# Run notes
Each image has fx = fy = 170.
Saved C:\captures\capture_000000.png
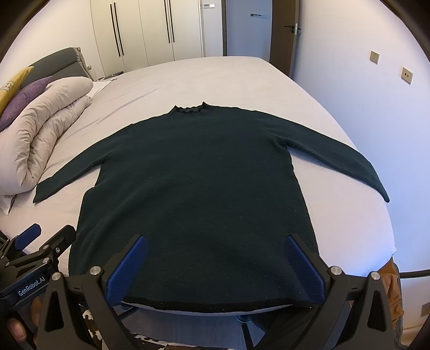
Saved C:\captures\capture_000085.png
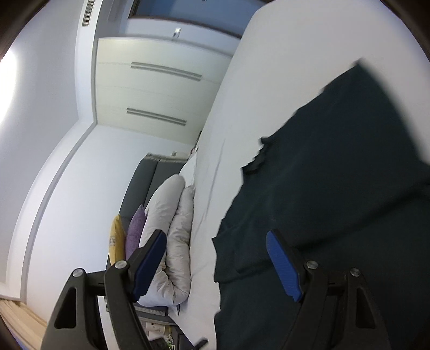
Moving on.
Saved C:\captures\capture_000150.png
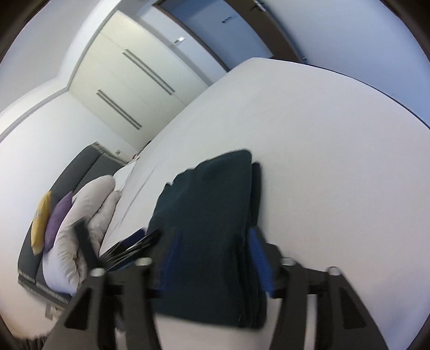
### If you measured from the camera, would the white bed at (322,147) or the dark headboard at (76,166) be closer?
The white bed.

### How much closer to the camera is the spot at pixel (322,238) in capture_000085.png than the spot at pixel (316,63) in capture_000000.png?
49.8 inches.

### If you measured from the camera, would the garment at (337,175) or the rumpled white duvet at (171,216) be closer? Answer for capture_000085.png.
The garment.

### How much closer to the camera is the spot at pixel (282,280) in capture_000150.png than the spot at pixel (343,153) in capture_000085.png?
2.1 inches.

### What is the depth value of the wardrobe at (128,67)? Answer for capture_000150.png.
71.8 inches.

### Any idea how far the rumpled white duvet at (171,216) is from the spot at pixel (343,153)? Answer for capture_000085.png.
37.6 inches.

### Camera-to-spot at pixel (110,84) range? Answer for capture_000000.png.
44.4 inches.

